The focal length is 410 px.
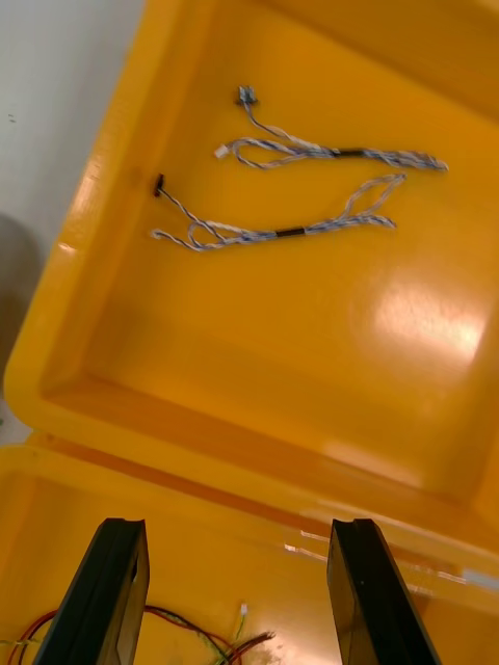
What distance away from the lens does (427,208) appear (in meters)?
0.286

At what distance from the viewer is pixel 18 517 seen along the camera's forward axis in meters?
0.266

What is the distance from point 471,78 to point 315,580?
1.191ft

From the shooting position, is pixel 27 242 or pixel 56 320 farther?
pixel 27 242

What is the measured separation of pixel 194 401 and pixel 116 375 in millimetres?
54

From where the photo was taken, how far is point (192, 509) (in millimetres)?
216

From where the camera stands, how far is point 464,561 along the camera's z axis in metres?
0.238

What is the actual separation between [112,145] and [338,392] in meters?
0.207

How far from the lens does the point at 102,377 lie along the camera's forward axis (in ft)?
0.881

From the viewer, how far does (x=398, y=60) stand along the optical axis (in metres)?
0.271

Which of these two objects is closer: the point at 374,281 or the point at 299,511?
the point at 299,511

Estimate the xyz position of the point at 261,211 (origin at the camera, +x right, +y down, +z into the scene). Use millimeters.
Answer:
(14, -80, 272)

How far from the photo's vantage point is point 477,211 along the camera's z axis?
29.1cm

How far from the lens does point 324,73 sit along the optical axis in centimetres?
27.0

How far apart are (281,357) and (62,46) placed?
0.241 meters

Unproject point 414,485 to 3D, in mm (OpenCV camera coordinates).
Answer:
(128, 114, 301)

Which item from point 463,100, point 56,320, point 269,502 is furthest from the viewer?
point 463,100

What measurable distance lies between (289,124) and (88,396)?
0.703 feet

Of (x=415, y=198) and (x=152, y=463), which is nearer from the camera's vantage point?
(x=152, y=463)

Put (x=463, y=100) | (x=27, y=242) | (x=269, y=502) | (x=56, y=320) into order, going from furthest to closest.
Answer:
(x=463, y=100) → (x=27, y=242) → (x=269, y=502) → (x=56, y=320)

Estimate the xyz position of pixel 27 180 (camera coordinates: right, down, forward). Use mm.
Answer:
(-134, -95, 255)

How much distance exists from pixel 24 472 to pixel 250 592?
0.609 ft

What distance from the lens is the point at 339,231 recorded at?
27.9 cm
